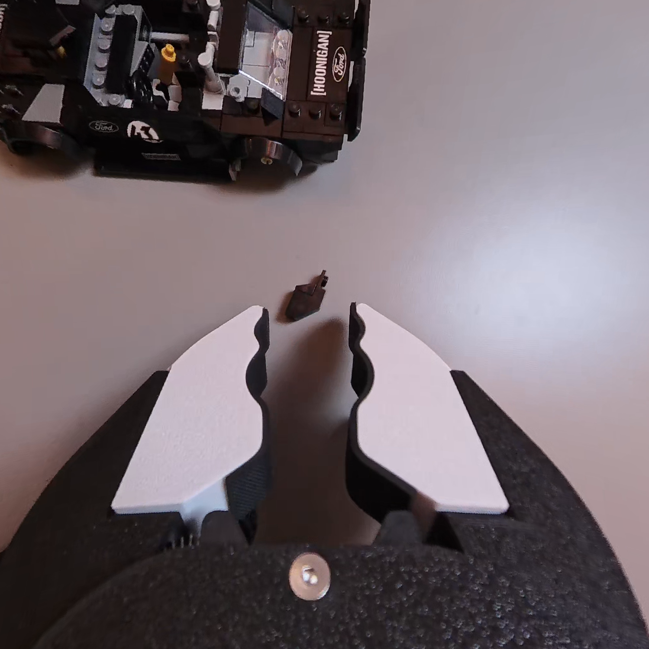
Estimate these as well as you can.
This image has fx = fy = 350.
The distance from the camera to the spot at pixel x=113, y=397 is 0.15 m.
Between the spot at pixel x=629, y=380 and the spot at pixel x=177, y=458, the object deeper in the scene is the spot at pixel x=629, y=380.
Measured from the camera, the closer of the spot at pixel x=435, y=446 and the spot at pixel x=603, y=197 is the spot at pixel x=435, y=446.
